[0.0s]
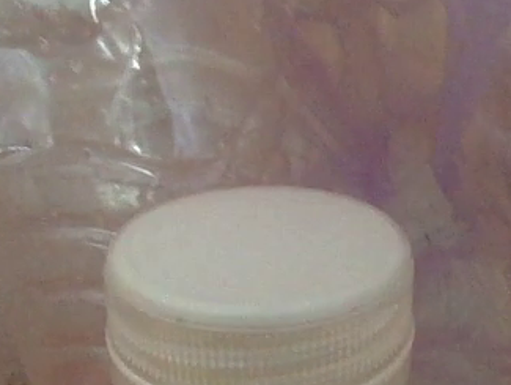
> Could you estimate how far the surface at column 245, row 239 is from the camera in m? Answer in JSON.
{"answer_m": 0.079}
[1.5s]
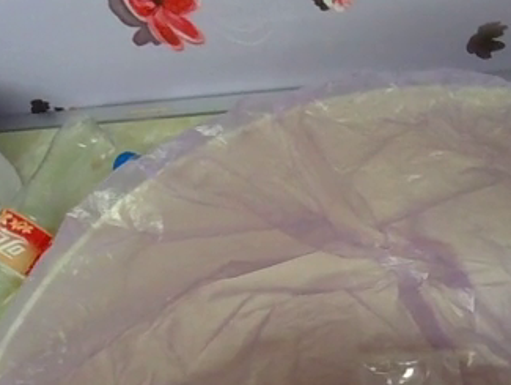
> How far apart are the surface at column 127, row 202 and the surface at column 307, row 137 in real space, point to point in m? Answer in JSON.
{"answer_m": 0.064}
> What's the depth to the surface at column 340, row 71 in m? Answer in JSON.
{"answer_m": 0.610}
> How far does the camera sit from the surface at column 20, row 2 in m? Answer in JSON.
{"answer_m": 0.594}
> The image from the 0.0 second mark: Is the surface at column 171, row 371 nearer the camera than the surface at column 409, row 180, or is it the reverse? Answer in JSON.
{"answer": "surface at column 171, row 371"}
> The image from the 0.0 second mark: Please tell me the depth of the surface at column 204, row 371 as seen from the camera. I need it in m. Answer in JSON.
{"answer_m": 0.065}
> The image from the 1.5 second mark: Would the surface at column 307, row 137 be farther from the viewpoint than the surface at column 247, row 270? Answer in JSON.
{"answer": false}
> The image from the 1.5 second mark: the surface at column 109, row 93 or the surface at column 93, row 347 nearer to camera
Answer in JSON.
{"answer": "surface at column 93, row 347"}
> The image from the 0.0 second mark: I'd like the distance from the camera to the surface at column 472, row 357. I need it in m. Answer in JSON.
{"answer_m": 0.222}
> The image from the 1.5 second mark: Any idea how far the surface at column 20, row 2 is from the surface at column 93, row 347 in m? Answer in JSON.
{"answer_m": 0.474}
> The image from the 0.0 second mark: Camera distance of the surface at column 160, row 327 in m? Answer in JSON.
{"answer_m": 0.065}
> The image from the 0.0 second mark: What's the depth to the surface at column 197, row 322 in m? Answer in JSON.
{"answer_m": 0.064}
